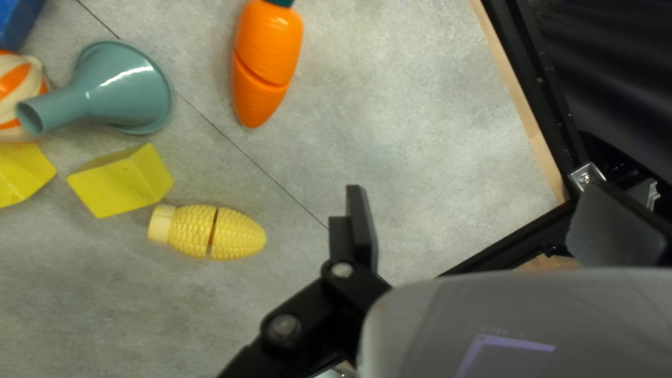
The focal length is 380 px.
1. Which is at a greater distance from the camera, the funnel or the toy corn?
The toy corn is the farther one.
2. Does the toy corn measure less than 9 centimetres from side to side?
yes
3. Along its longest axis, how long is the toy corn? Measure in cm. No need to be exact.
8 centimetres, roughly.
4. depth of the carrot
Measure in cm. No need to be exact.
Roughly 19 centimetres.
